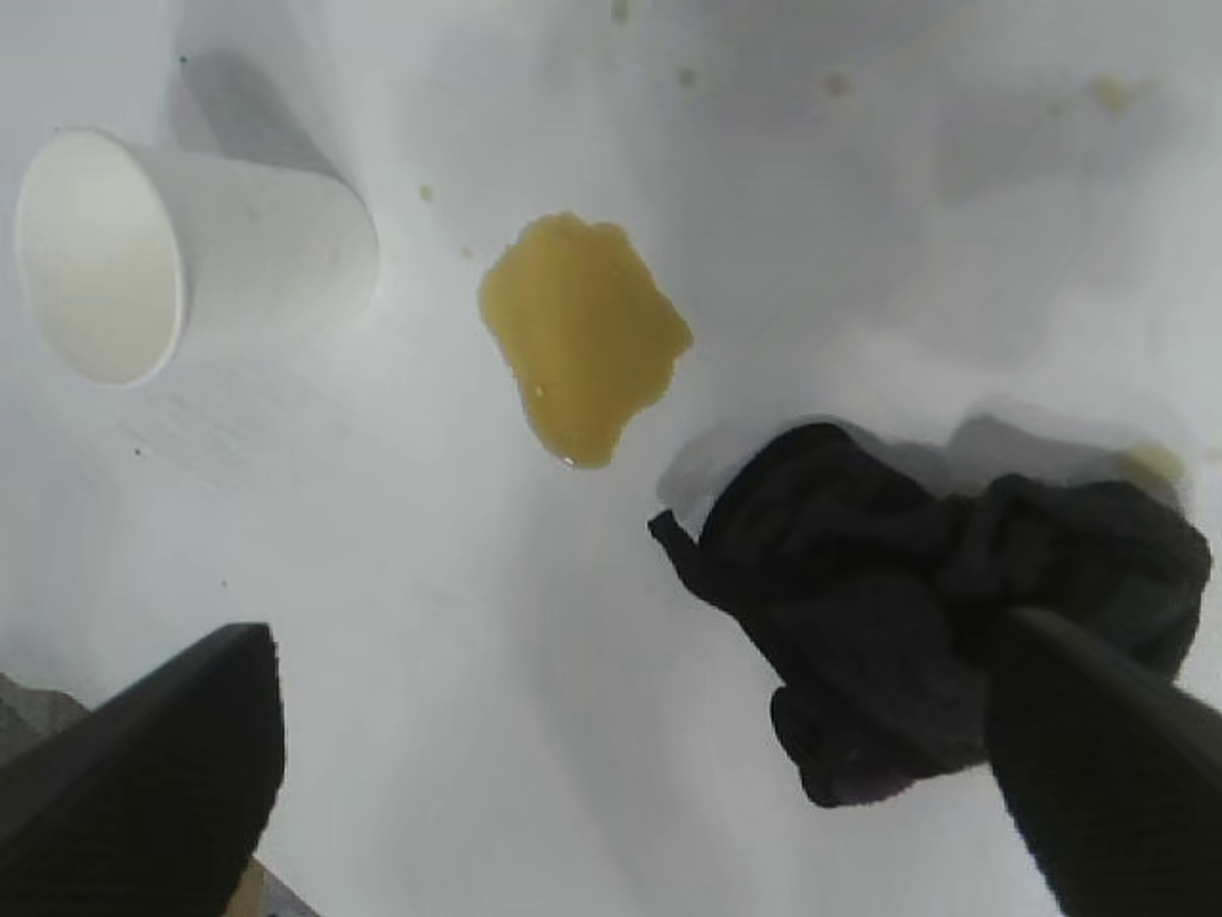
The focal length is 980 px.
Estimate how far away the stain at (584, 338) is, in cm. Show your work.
Actual span ≈ 6.3 cm
Edges: (518, 239), (635, 414)
Span in pixels = √((635 − 518)² + (414 − 239)²) = 211 px
Distance = focal length × actual span ÷ span in pixels = 980 × 6.3 ÷ 211 = 29.3 cm
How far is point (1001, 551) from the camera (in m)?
0.21
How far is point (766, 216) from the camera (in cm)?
25.1
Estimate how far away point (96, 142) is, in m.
0.25
